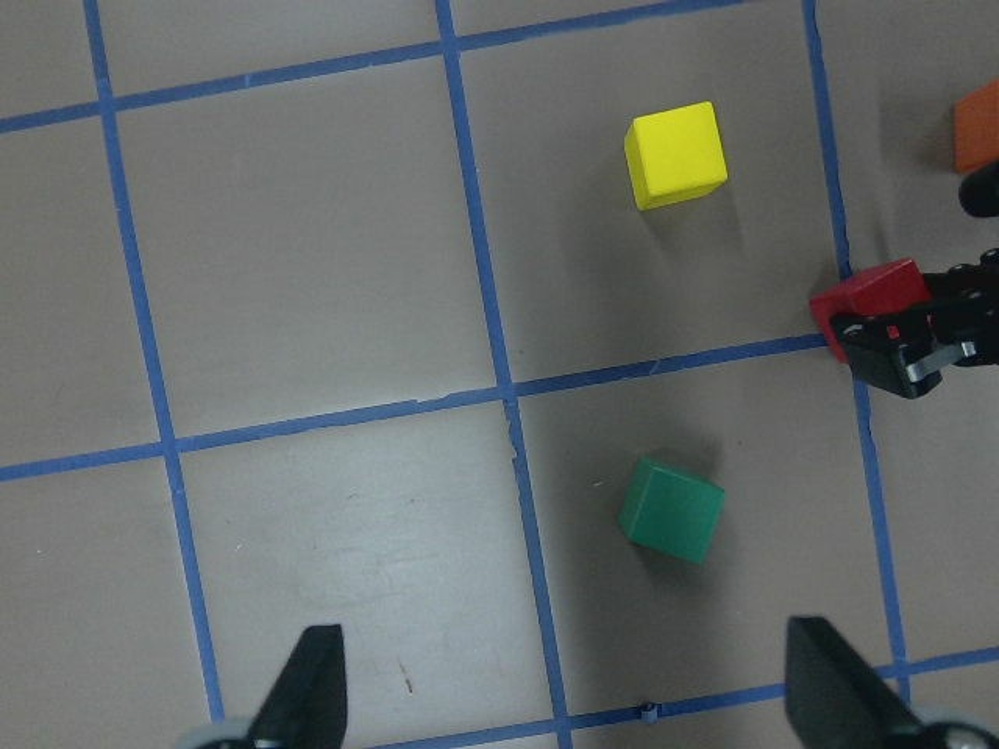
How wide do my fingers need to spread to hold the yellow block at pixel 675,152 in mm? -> 57 millimetres
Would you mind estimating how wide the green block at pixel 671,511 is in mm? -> 56 millimetres
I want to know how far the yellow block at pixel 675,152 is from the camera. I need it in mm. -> 444 millimetres
